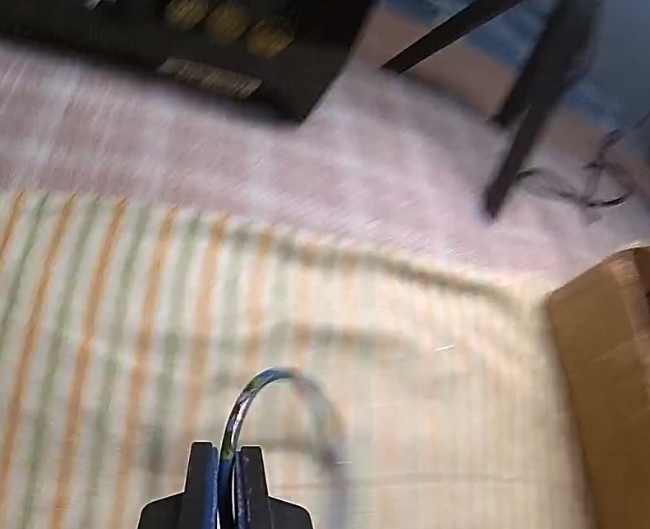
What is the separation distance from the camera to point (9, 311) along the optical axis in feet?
0.46

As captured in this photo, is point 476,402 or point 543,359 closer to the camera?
point 476,402

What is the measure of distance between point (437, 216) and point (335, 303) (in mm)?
96

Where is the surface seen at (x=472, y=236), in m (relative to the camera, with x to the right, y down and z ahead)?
(0.082, -0.017, 0.274)

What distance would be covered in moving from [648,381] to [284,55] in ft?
0.71

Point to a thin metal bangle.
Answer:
(307, 401)

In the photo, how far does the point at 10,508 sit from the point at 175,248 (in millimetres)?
108

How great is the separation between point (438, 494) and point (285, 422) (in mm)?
69

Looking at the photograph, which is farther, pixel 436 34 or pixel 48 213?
pixel 436 34

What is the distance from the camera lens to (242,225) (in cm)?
19.9

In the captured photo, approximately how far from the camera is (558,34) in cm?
24.8

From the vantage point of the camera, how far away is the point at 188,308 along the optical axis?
0.17 metres

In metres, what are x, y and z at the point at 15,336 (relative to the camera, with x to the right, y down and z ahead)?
(-0.097, 0.021, 0.137)

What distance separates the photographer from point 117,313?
0.16m

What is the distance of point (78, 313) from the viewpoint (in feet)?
0.50

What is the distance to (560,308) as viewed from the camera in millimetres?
249

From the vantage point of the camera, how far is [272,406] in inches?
6.58

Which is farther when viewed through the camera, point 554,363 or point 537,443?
point 554,363
